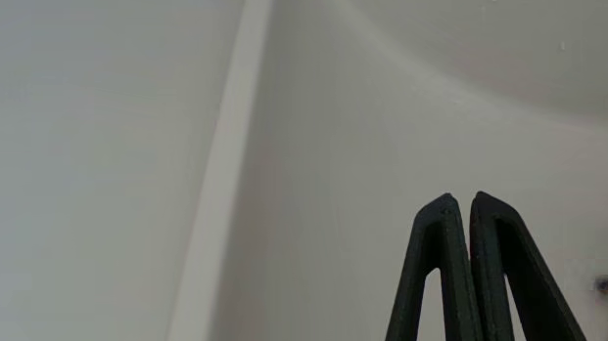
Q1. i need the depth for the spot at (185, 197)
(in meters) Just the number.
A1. 0.353

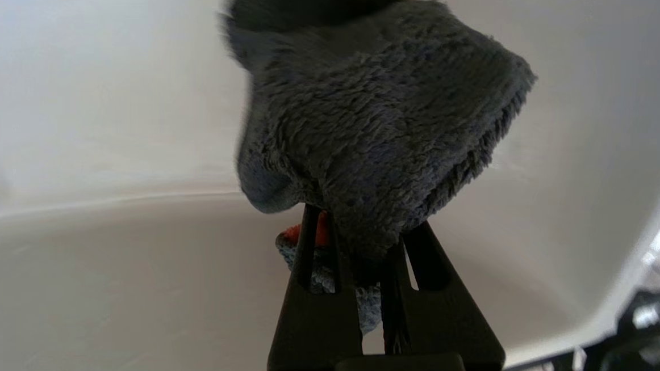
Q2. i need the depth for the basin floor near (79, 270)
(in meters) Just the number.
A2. 0.211

